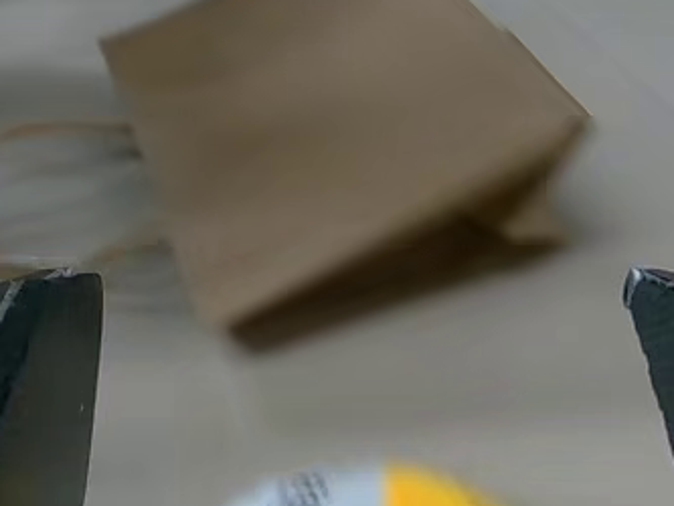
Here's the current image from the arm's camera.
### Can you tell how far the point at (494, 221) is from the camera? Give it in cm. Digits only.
29.4

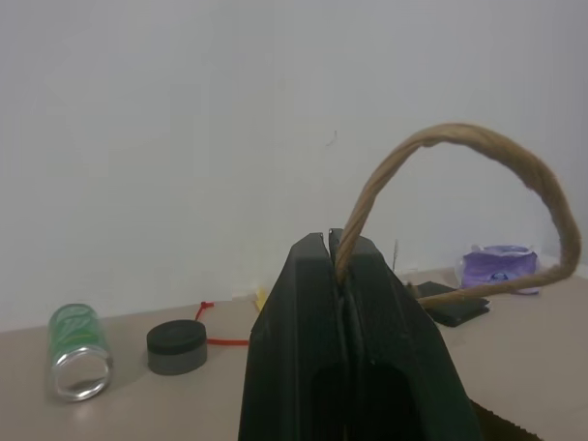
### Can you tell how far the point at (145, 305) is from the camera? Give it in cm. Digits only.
55.2

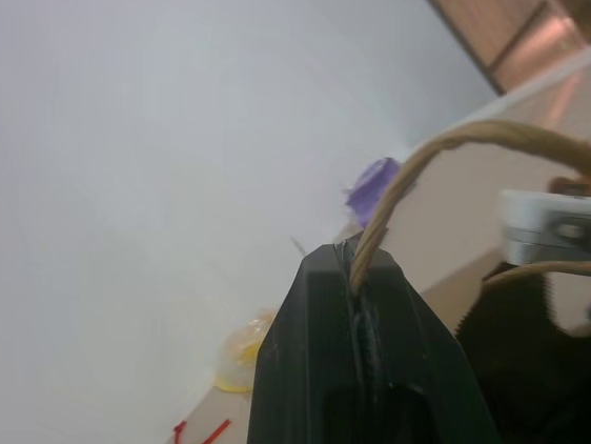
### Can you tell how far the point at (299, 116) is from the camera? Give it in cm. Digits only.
82.7

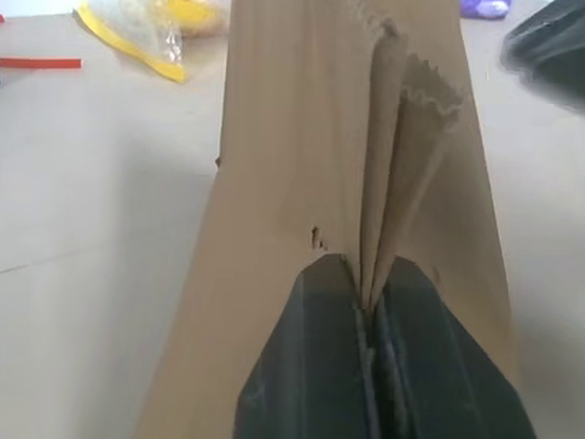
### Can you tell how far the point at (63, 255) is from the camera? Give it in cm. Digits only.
23.5

